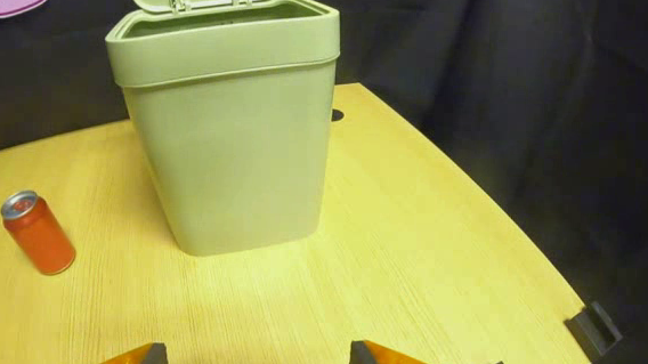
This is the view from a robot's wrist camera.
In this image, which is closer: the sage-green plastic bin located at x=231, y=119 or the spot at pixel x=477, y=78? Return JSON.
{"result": "sage-green plastic bin located at x=231, y=119"}
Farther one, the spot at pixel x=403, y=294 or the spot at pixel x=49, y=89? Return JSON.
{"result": "spot at pixel x=49, y=89"}
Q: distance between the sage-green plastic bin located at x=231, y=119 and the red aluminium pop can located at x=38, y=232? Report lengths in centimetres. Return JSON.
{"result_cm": 27.0}
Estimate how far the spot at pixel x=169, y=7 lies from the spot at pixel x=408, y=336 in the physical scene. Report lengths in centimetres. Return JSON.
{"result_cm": 50.0}
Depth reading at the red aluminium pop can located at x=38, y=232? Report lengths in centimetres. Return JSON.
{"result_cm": 32.0}
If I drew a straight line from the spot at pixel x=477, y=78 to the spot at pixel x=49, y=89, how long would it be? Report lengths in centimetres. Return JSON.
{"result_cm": 88.1}
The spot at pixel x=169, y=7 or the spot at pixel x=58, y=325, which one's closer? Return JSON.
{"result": "spot at pixel x=58, y=325"}
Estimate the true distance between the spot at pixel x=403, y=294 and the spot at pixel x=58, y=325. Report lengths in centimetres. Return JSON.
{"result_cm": 39.3}
